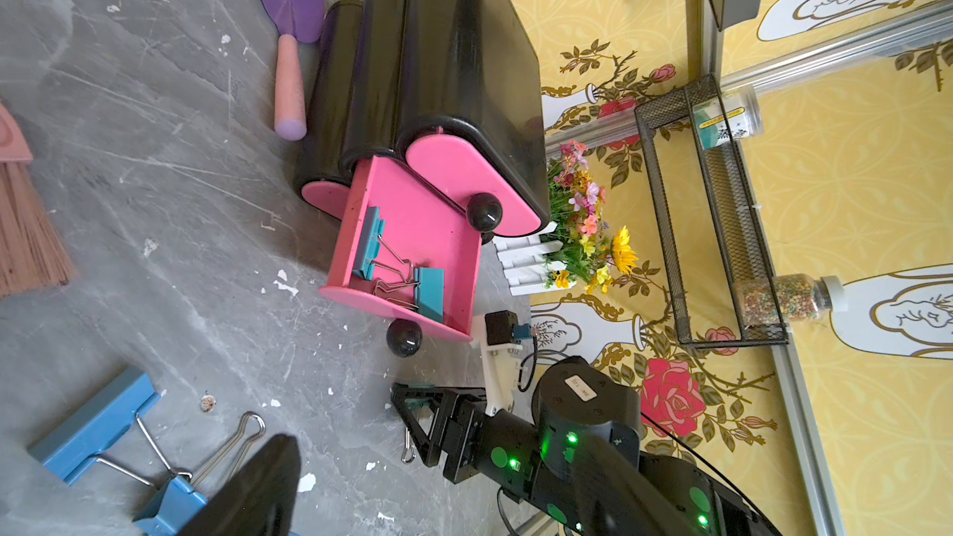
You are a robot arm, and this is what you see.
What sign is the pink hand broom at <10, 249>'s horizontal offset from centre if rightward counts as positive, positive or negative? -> negative
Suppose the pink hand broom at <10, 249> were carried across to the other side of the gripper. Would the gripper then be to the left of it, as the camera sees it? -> yes
